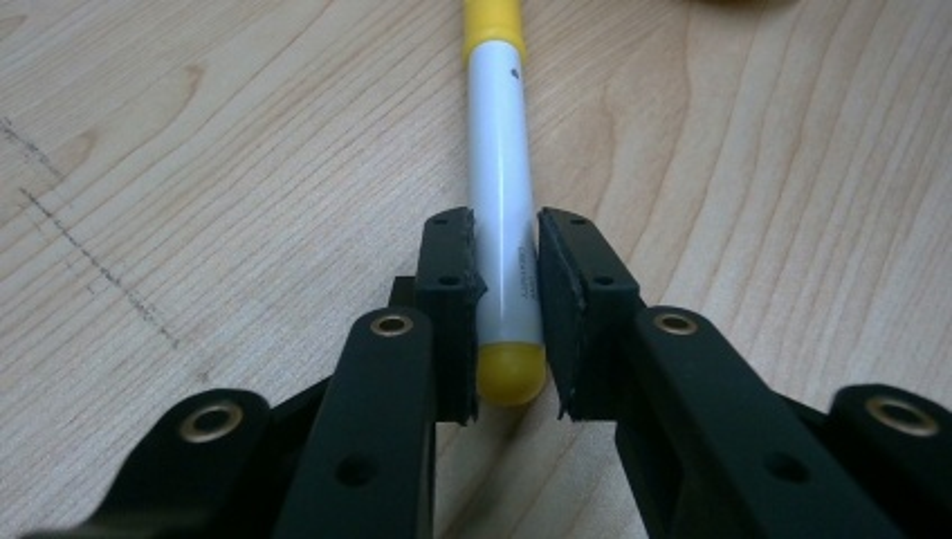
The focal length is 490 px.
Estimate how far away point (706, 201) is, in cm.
12.4
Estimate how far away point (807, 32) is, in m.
0.153
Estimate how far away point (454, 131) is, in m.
0.132
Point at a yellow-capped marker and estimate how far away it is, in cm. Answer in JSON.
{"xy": [501, 214], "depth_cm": 10.0}
